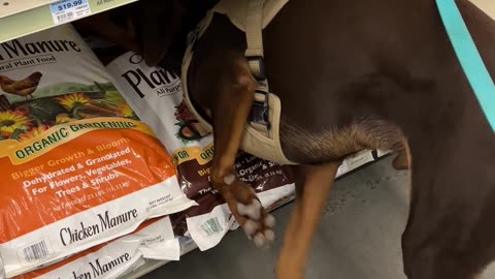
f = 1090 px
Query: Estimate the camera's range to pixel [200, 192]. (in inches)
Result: Somewhere near 87 inches.
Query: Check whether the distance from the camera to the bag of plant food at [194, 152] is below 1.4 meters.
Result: Nope.
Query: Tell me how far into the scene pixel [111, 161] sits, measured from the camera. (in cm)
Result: Roughly 213 centimeters from the viewpoint.
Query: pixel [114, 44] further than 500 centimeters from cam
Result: Nope.
